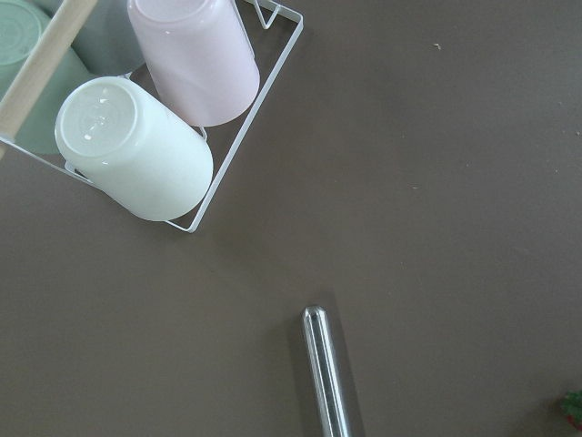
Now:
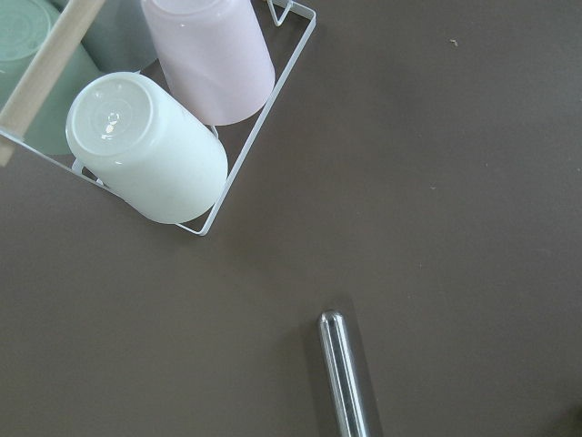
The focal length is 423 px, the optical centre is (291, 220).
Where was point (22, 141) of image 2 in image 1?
[13, 142]
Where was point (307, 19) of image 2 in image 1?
[295, 22]
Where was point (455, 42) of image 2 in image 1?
[438, 46]
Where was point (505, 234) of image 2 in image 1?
[483, 233]
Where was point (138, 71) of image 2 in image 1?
[129, 73]
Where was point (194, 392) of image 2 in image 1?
[181, 384]
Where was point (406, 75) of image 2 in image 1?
[390, 77]
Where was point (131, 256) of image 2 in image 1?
[122, 252]
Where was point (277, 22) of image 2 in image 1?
[265, 25]
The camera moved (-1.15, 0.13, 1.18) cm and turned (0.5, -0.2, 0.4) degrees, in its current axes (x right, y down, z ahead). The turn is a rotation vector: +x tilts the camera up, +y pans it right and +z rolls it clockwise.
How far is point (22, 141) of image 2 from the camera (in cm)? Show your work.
Match in image 1: (13, 142)
Lens distortion: small
Without the rotation = (13, 142) rotated by (-0.5, 0.2, -0.4) degrees = (15, 148)
Shift in x = 15 - 22 = -7 px, too small to triangulate
Depth by eye ≈ 21.1 cm
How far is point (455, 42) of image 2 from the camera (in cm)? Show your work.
Match in image 1: (438, 46)
Lens distortion: small
Without the rotation = (438, 46) rotated by (-0.5, 0.2, -0.4) degrees = (438, 49)
Shift in x = 438 - 455 = -17 px
Pixels from centre = 438 - 291 = 147 px
Depth = (focal length * move right - pixels from centre * move ahead) / shift = (423 * (-1.15) - 147 * 1.18) / (-17) = (-486.45 - 173.46) / (-17) = -659.91 / (-17) = 38.8 cm
